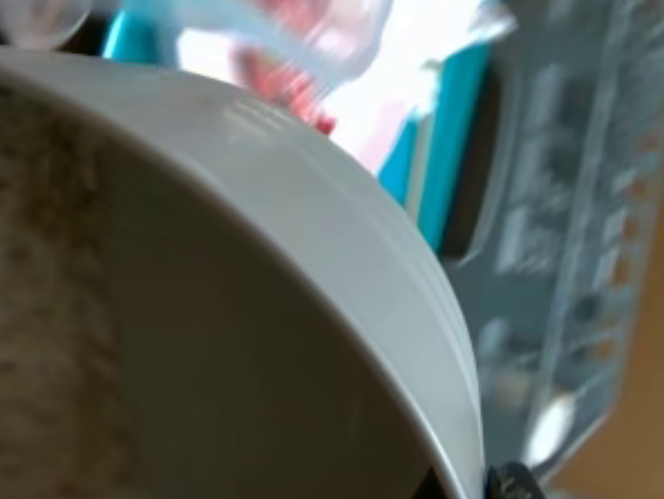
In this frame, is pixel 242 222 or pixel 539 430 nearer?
pixel 242 222

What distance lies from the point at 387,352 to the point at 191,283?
66 millimetres

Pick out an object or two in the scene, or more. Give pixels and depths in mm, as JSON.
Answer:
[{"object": "bowl", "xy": [99, 278], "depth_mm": 139}]

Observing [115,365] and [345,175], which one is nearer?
[345,175]

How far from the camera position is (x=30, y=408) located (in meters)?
0.145

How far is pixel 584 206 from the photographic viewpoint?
497 mm

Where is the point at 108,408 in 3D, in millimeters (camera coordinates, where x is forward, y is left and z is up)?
(148, 41, -30)

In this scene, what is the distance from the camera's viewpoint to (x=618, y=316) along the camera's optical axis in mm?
924

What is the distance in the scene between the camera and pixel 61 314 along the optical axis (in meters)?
0.141

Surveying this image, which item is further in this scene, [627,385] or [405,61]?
[627,385]

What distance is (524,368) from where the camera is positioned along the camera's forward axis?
0.509m

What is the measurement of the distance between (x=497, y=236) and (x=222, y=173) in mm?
466

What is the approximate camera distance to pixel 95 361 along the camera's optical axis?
0.145m

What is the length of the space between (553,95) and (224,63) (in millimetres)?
307

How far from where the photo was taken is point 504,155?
523 millimetres

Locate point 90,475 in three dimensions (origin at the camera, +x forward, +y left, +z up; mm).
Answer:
(151, 45, -43)

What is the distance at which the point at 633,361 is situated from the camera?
1.055m

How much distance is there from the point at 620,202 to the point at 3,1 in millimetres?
819
